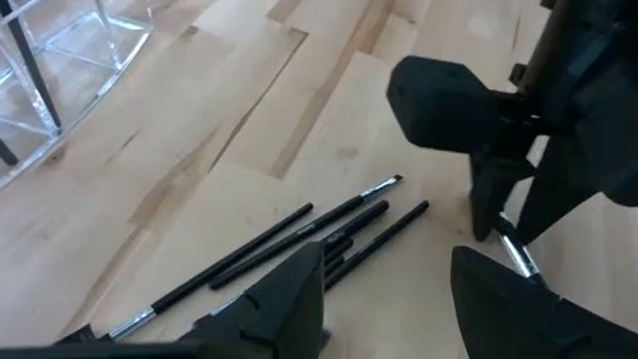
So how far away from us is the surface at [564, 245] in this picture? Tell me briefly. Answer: Depth: 26.4 cm.
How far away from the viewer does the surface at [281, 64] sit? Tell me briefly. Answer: Maybe 33.7 cm.
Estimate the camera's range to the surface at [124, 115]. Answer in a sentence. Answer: It's 28.5 cm away.
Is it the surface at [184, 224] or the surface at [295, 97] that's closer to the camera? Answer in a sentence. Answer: The surface at [184, 224] is the nearer one.
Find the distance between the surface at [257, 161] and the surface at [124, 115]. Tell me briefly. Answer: Roughly 9.3 cm.
